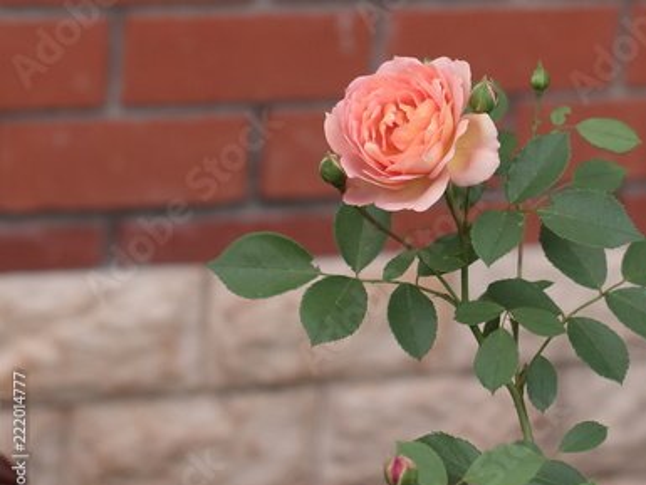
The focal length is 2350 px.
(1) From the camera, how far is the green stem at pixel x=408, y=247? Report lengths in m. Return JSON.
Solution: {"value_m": 1.29}
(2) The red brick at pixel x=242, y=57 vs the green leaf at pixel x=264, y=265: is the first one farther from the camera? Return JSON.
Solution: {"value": true}
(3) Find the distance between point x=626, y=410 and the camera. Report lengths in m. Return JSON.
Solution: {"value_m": 2.29}
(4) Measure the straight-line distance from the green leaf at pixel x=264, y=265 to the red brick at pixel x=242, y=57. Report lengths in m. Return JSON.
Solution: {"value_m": 0.78}
